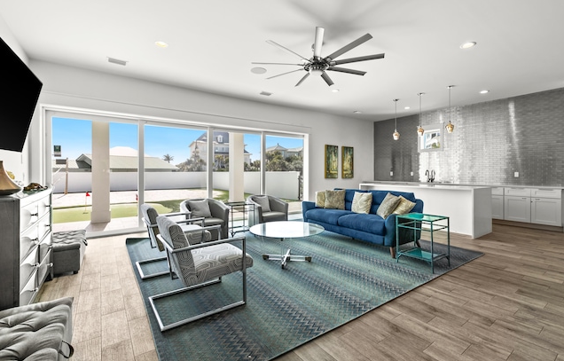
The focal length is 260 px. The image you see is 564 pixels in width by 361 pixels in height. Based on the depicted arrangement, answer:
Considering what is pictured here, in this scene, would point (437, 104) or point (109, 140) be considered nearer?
point (109, 140)

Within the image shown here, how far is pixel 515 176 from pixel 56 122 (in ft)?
32.3

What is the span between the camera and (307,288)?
9.30ft

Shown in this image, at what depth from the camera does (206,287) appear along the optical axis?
288 centimetres

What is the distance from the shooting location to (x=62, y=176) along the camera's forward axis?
4.74 metres

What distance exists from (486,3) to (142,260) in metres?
5.21

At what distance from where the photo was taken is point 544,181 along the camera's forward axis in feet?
19.5

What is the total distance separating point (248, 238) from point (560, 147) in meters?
7.01

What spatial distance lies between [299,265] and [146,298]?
1.83 metres

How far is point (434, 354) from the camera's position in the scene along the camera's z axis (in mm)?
1827

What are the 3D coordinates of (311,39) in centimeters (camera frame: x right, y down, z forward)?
(40, -190, 354)

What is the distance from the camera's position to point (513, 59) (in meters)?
4.19

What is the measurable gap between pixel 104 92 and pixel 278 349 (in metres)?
5.08

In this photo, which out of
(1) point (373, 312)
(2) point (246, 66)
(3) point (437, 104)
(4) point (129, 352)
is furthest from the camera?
(3) point (437, 104)

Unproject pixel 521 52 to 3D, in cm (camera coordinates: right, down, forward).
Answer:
(359, -191, 394)

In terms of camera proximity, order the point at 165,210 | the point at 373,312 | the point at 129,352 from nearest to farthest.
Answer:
the point at 129,352, the point at 373,312, the point at 165,210

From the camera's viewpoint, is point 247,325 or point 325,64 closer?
point 247,325

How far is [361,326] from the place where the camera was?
2160 mm

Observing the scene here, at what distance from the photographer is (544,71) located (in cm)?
470

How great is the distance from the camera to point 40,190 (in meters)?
2.68

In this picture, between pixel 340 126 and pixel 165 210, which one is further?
pixel 340 126

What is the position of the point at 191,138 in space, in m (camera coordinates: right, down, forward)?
(-2.04, -0.94, 5.95)

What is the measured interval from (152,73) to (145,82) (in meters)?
0.52
